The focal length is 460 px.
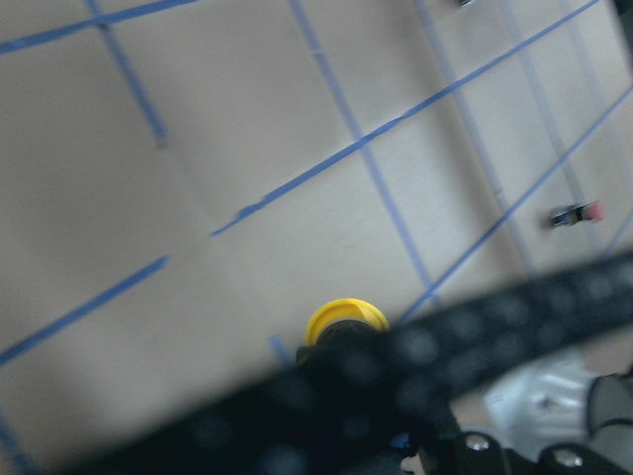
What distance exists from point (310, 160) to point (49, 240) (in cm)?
33.2

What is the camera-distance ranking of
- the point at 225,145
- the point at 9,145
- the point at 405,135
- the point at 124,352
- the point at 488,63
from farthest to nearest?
the point at 488,63
the point at 405,135
the point at 225,145
the point at 124,352
the point at 9,145

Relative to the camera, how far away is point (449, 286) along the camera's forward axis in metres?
0.777

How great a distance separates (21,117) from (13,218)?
93 mm

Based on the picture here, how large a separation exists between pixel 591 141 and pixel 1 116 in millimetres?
1226

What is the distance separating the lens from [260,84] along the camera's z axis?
1.936 feet

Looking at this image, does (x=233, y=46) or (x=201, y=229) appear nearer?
(x=201, y=229)

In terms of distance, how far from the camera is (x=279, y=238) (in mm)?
581

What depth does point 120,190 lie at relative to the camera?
464 mm

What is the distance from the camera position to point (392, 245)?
71.5cm

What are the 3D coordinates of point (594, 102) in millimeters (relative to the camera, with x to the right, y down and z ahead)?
(726, -356, 1209)

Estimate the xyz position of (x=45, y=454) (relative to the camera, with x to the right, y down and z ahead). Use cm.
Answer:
(-24.0, 19.0, 39.6)

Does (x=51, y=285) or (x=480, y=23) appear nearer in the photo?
(x=51, y=285)

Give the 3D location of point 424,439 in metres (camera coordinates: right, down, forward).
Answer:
(0.046, 0.089, 0.200)

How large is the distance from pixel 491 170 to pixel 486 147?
0.044m

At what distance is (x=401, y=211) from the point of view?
2.417 feet

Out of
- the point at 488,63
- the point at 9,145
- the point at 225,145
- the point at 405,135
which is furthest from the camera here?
the point at 488,63

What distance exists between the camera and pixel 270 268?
56.8 cm

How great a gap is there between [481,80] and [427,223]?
1.040 ft

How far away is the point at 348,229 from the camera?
0.660 metres

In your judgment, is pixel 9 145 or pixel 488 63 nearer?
pixel 9 145

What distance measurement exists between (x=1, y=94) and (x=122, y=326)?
237 millimetres

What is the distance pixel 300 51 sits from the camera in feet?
2.093
